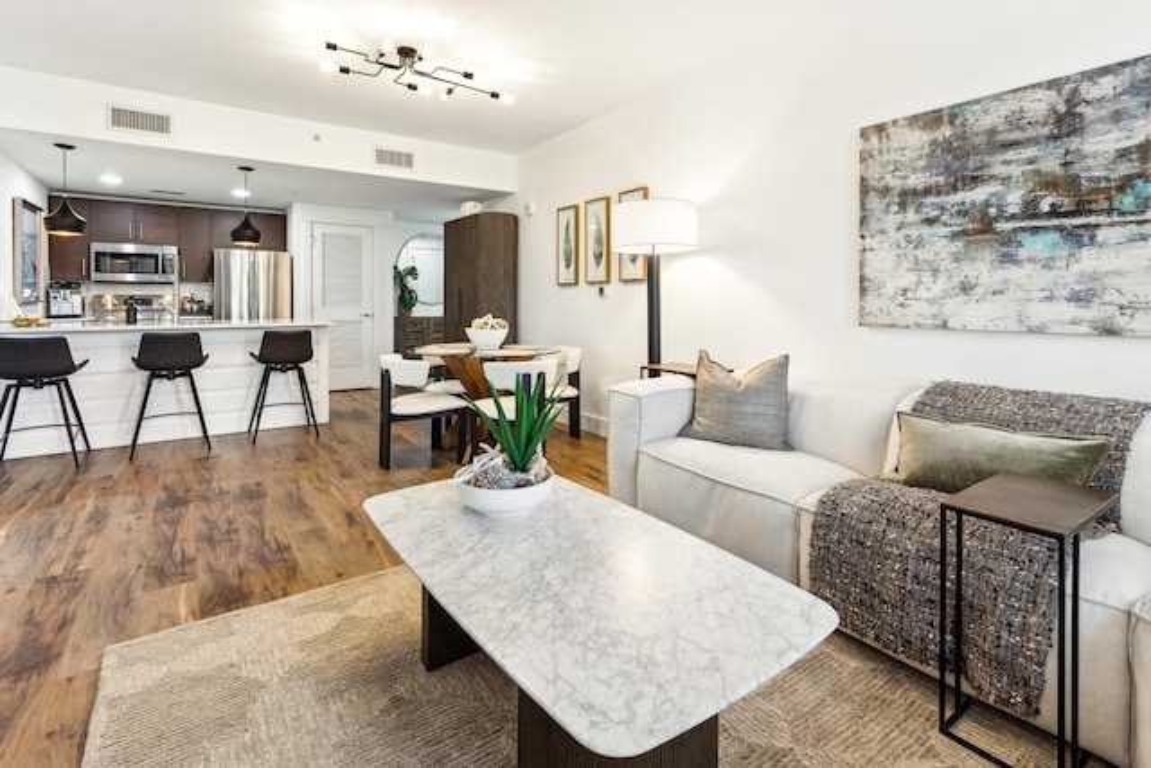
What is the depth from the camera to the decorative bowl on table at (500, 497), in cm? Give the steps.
Opposite edges: (460, 498), (551, 489)
Real size across the view ≈ 26.3 cm
Apparent size = √((551 - 460)² + (498 - 489)²) = 91 px
Focal length ≈ 600 px
Depth = focal length · real size / apparent size = 600 · 26.3 / 91 = 173.4 cm
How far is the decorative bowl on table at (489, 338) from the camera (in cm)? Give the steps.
Opposite edges: (465, 332), (507, 334)
Real size across the view ≈ 30.8 cm
Apparent size = √((507 - 465)² + (334 - 332)²) = 42 px
Depth = focal length · real size / apparent size = 600 · 30.8 / 42 = 440.0 cm
